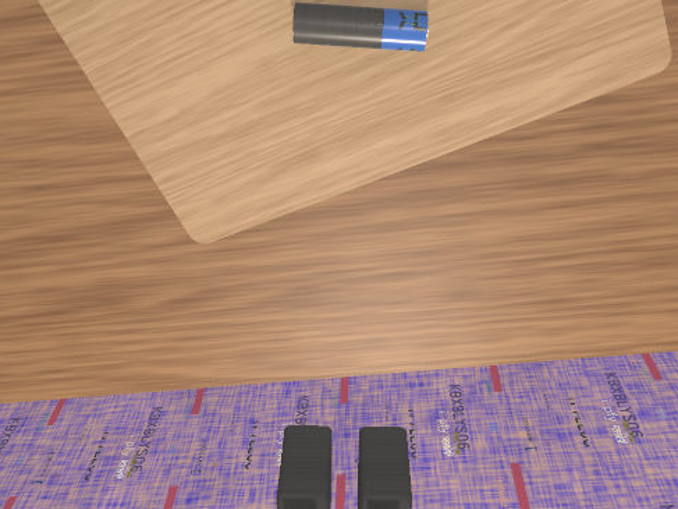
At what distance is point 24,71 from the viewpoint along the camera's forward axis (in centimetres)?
40.0

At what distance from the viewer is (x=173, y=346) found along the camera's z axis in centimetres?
50.9

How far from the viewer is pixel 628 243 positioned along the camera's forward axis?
448mm

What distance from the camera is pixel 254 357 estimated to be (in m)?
0.51

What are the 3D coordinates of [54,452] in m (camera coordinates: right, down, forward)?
(-0.338, 0.236, 0.850)

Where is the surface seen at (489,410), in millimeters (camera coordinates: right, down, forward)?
(175, 180, 812)

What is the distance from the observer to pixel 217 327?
497mm

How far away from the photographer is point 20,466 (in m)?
0.84

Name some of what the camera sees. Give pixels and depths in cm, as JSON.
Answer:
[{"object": "battery", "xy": [359, 27], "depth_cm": 35.9}]

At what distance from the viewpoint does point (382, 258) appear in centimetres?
46.1

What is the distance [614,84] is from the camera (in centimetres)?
39.1

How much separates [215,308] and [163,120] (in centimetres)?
14.0
